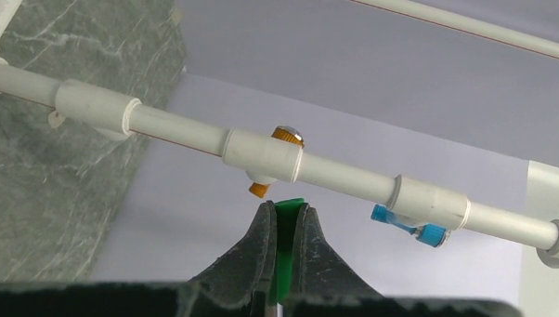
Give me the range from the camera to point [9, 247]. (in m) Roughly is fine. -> 0.52 meters
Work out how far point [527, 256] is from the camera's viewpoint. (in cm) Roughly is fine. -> 91 centimeters
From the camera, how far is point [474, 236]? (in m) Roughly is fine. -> 0.87 meters
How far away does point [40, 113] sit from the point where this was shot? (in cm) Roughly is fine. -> 51 centimeters
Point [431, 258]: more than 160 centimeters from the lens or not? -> nope
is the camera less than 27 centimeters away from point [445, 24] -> nope
